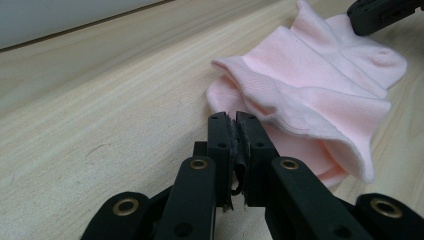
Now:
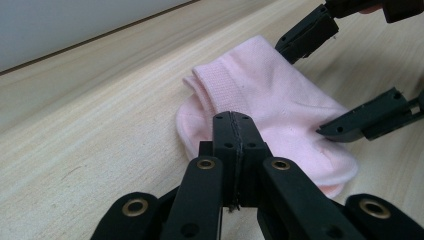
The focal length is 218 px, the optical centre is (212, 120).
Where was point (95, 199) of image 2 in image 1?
[120, 178]
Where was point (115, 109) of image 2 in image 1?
[139, 89]
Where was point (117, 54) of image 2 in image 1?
[140, 33]
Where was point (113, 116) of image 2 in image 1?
[137, 95]
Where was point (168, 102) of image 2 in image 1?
[193, 85]
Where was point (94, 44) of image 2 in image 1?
[117, 22]
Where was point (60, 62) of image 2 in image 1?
[82, 37]
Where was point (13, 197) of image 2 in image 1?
[37, 171]
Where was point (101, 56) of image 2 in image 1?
[124, 34]
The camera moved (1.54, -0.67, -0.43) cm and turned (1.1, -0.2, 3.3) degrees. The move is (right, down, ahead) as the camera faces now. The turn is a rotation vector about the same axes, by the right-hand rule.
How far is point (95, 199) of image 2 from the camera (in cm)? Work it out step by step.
Match in image 1: (120, 178)
Lens distortion: small
Corrected for the turn = (120, 178) rotated by (-1.1, 0.2, -3.3) degrees = (124, 188)
Shift in x = 124 - 95 = 29 px
Pixels from centre = 124 - 212 = -88 px
Depth = (focal length * move right - pixels from centre * move ahead) / shift = (218 * 1.54 - (-88) * (-0.43)) / 29 = (335.72 - 37.84) / 29 = 297.88 / 29 = 10.3 cm
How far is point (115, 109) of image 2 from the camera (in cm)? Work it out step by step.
Match in image 1: (139, 89)
Lens distortion: small
Corrected for the turn = (139, 89) rotated by (-1.1, 0.2, -3.3) degrees = (138, 98)
Shift in x = 138 - 115 = 23 px
Pixels from centre = 138 - 212 = -74 px
Depth = (focal length * move right - pixels from centre * move ahead) / shift = (218 * 1.54 - (-74) * (-0.43)) / 23 = (335.72 - 31.82) / 23 = 303.9 / 23 = 13.2 cm
